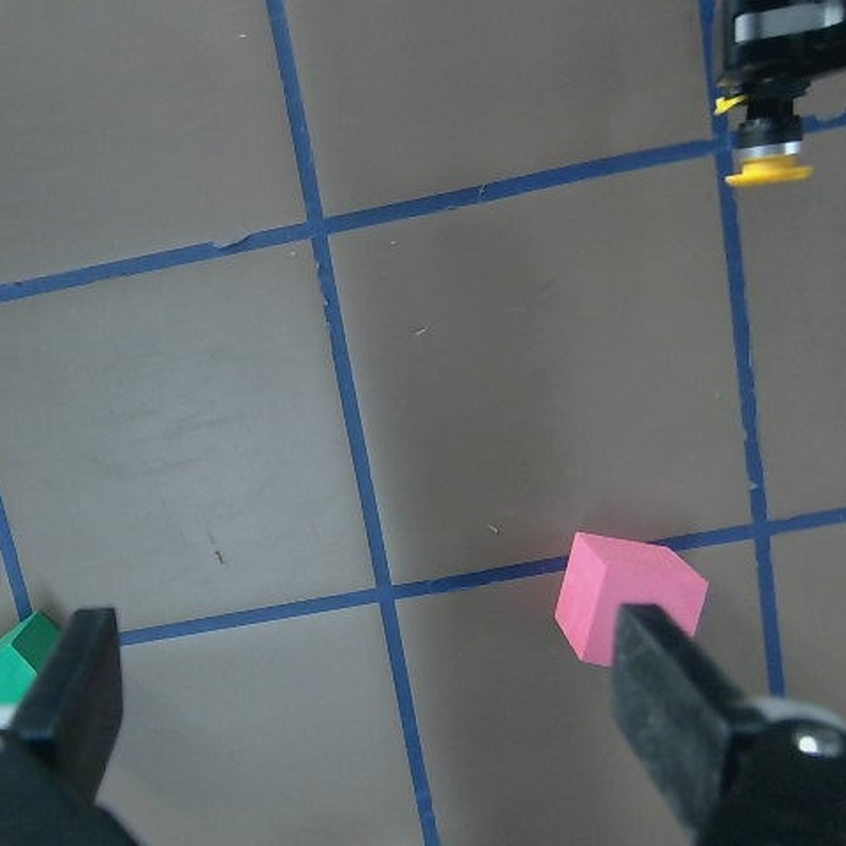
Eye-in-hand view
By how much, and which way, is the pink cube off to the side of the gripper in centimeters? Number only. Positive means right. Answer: +15.2
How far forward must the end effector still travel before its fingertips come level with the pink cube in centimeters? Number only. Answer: 28.8
